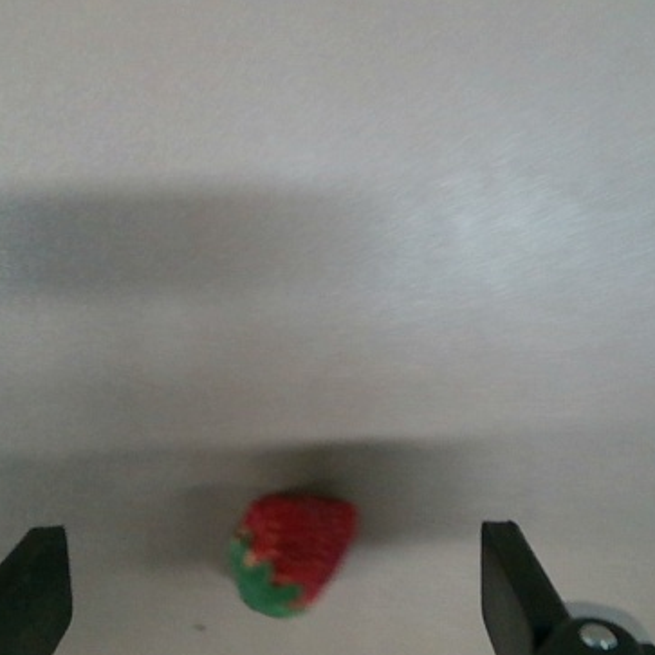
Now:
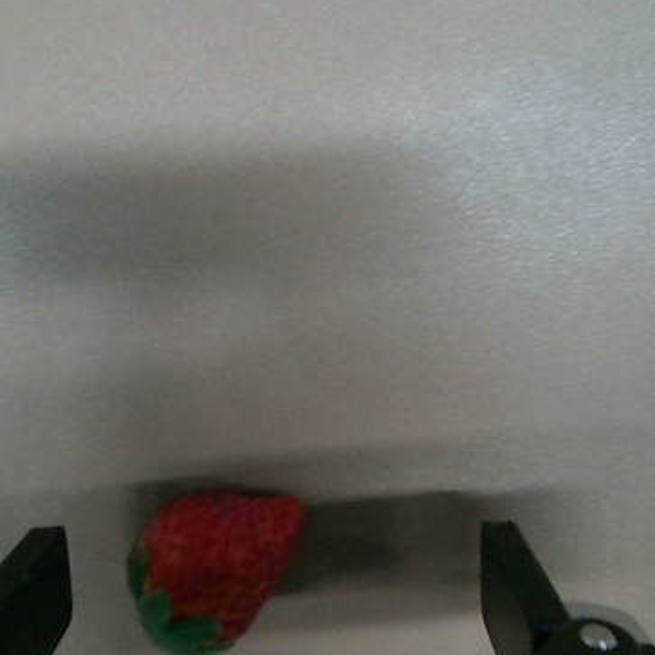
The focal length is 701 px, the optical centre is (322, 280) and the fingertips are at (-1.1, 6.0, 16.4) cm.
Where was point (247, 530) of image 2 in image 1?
[322, 523]
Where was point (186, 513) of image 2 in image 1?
[278, 507]
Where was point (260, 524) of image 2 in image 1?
[331, 520]
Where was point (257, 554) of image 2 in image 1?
[330, 541]
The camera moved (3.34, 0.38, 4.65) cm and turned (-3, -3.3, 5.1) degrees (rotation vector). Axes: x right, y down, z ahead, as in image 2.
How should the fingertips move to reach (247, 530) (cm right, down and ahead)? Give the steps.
In image 1: (322, 523)
Lens distortion: small
With the camera's turn undone = (322, 523) rotated by (3, 3.3, -5.1) degrees = (382, 480)
Shift in x = 382 - 247 = 135 px
Pixels from centre = 382 - 322 = 60 px
Depth = (focal length · move right - pixels from centre · move ahead) / shift = (701 · 3.34 - 60 · 4.65) / 135 = (2341.34 - 279) / 135 = 2062.34 / 135 = 15.3 cm
Right of the camera = (x - centre x) · depth / focal length = (247 - 322) · 15.3 / 701 = -1.6 cm
Down from the camera = (y - centre y) · depth / focal length = (530 - 280) · 15.3 / 701 = 5.5 cm
Offset = (right, down, depth) - fingertips = (-1.6, 5.5, 15.3) - (-1.1, 6.0, 16.4) = (-0.5, -0.5, -1.1) cm
Would closing now pinch that exact spot? yes
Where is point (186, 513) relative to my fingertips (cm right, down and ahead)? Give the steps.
In image 1: (278, 507)
Lens distortion: small
With the camera's turn undone = (278, 507) rotated by (3, 3.3, -5.1) degrees = (337, 468)
Shift in x = 337 - 186 = 151 px
Pixels from centre = 337 - 322 = 15 px
Depth = (focal length · move right - pixels from centre · move ahead) / shift = (701 · 3.34 - 15 · 4.65) / 151 = (2341.34 - 69.75) / 151 = 2271.59 / 151 = 15.0 cm
Right of the camera = (x - centre x) · depth / focal length = (186 - 322) · 15.0 / 701 = -2.9 cm
Down from the camera = (y - centre y) · depth / focal length = (513 - 280) · 15.0 / 701 = 5.0 cm
Offset = (right, down, depth) - fingertips = (-2.9, 5.0, 15.0) - (-1.1, 6.0, 16.4) = (-1.8, -1.0, -1.4) cm
Would closing now pinch that exact spot? maybe
